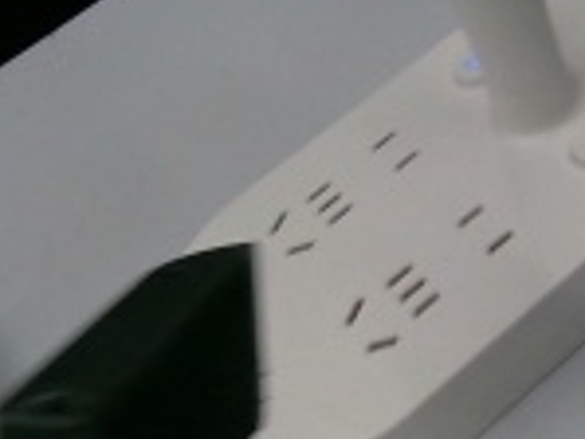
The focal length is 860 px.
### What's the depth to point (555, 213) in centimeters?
20.8

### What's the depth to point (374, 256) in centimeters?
22.7

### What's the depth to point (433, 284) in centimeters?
21.2

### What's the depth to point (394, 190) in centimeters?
23.9

